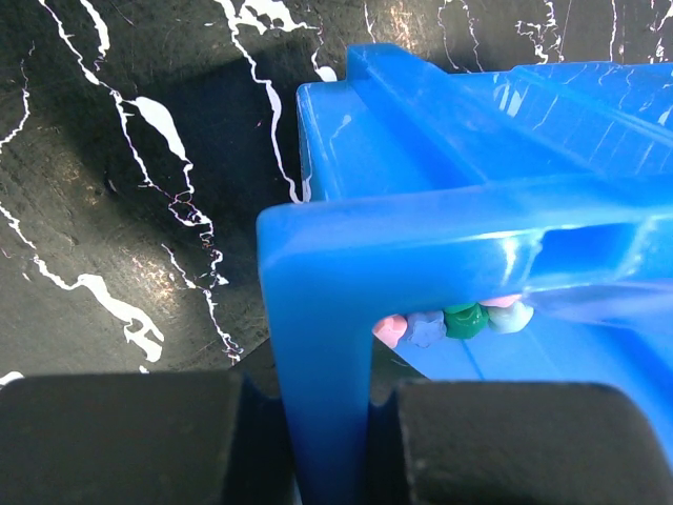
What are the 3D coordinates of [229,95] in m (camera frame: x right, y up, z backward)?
(-0.042, 0.063, -0.159)

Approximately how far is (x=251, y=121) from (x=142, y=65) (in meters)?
0.043

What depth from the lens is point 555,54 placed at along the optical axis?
215mm

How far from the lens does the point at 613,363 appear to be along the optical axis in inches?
7.87

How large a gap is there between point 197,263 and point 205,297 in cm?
1.8

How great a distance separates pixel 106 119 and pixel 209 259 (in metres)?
0.067

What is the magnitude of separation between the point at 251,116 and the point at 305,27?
1.59 inches

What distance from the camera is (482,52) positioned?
197mm

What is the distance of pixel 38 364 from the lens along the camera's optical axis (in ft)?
0.554

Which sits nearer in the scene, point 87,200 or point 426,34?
point 87,200

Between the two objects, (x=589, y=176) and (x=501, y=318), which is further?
(x=501, y=318)

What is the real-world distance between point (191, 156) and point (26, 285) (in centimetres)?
8.0

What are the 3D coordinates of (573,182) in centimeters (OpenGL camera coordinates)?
(3.5, 1.1, -6.1)

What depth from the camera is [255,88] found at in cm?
16.2

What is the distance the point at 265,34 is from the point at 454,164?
0.116 m

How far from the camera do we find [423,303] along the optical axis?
0.180ft

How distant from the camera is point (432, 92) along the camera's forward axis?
106mm

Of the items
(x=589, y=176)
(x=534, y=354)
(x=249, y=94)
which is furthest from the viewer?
(x=534, y=354)

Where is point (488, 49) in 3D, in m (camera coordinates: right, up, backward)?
(0.073, 0.100, -0.198)

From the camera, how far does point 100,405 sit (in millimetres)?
35

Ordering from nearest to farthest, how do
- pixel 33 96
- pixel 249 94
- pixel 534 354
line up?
pixel 33 96 → pixel 249 94 → pixel 534 354

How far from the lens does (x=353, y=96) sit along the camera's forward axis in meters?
0.129

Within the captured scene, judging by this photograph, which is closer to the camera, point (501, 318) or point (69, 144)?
point (69, 144)
